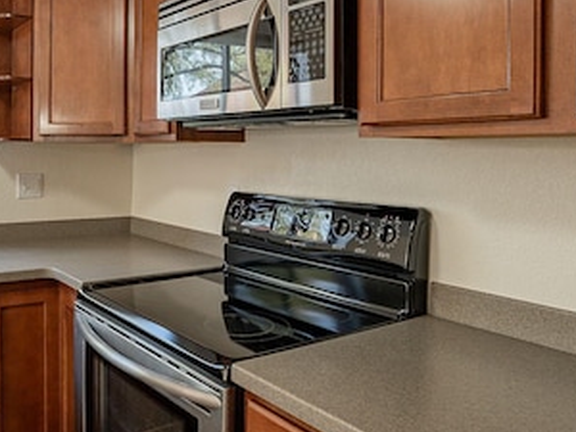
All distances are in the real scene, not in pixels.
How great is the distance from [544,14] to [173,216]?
180cm

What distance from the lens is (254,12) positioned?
1.45 meters

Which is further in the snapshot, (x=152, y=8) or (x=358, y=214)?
(x=152, y=8)

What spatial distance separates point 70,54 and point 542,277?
179 cm

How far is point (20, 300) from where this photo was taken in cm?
194

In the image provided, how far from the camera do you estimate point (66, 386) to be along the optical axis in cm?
203

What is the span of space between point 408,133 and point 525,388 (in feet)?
1.72

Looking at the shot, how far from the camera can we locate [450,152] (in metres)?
1.57

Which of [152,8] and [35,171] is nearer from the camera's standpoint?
[152,8]

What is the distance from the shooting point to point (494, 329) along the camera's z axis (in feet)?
4.91

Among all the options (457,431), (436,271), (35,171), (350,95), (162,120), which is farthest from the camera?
(35,171)

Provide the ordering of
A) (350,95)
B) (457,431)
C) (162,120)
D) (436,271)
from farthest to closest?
(162,120) > (436,271) > (350,95) > (457,431)

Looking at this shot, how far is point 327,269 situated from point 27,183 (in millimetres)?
1555

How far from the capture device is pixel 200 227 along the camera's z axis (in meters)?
2.40

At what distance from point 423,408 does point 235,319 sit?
0.60m

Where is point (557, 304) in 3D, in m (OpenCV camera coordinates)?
(0.56, 0.18, 1.41)

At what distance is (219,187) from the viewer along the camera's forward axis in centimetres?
228

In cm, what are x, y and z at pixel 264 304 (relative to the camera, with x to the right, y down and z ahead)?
(-8, 25, 169)

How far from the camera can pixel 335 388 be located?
1100mm

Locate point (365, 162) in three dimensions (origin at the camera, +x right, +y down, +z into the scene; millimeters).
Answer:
(217, -166, 1768)

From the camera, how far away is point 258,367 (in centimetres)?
118

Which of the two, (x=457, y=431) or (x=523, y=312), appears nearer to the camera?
(x=457, y=431)

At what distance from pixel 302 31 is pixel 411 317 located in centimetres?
77
